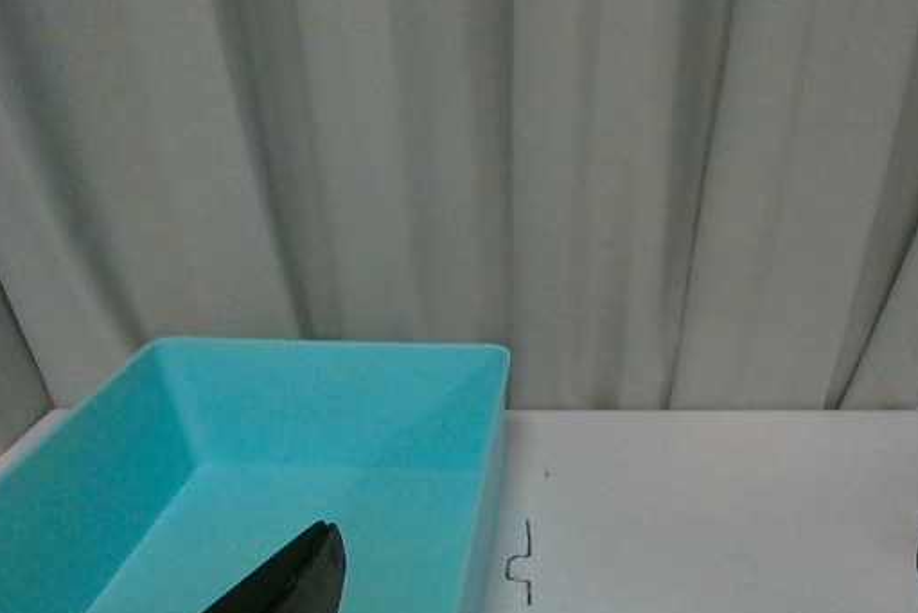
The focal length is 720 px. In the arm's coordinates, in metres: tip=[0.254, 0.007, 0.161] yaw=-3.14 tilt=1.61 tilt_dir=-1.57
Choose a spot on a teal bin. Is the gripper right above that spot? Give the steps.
Teal bin: pixel (200, 531)
Where the gripper would land: below the image
Error right in the image ≈ -0.236 m
Error up in the image ≈ 0.285 m
Image right, in the arm's axes = (cos(yaw), sin(yaw)) = (cos(-3.14), sin(-3.14)) = (-1.000, -0.002)
Image up, in the arm's axes = (-sin(yaw), cos(yaw)) = (0.002, -1.000)
Move = error right × image right + error up × image up = -0.236 × (-1.000, -0.002) + 0.285 × (0.002, -1.000) = (0.237, -0.285) m
New position = tip + move = (0.254, 0.007) + (0.237, -0.285) = (0.491, -0.278) m
Length of the move = √(0.237² + (-0.285)²) = 0.371 m
Lined up (within 0.02 m)? 0.371 ≥ 0.02, so no
